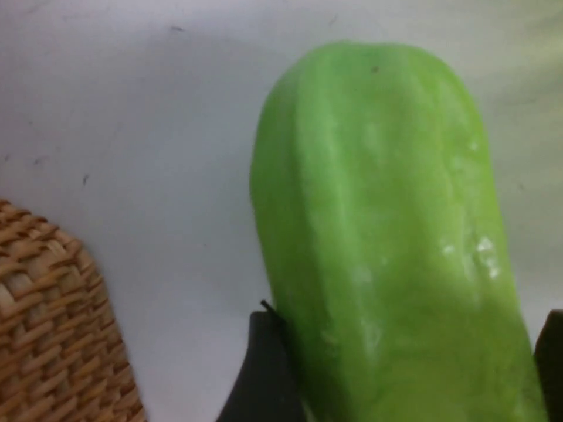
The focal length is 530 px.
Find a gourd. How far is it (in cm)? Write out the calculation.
Pixel: (380, 229)
Edge pixels: (266, 269), (501, 219)
Size in pixels = √((501 - 266)² + (269 - 219)²) = 240 px
Actual size ≈ 4.8 cm
Distance from the camera = focal length × actual size / size in pixels = 530 × 4.8 / 240 = 10.6 cm
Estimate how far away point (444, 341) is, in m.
0.09
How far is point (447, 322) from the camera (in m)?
0.10
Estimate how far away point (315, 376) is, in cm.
10.2
